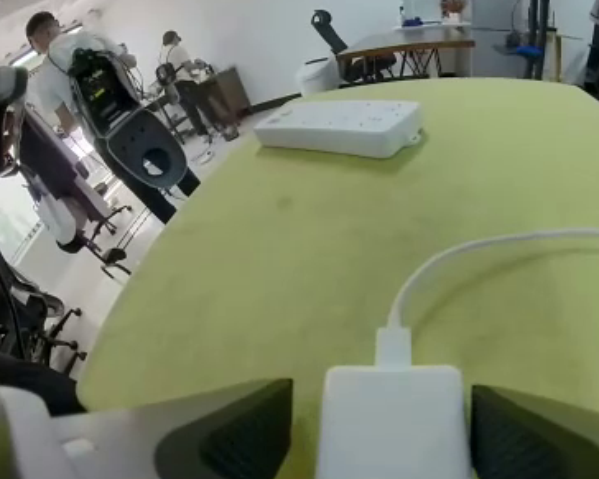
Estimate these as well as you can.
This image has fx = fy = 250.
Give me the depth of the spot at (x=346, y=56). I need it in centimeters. 96.6 cm
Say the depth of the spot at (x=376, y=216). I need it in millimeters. 184 mm
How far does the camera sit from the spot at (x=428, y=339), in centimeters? 10.7 cm
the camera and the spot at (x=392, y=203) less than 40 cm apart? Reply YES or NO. YES
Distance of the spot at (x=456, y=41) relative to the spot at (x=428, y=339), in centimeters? 117.9 cm
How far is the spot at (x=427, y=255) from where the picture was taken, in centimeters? 14.2 cm
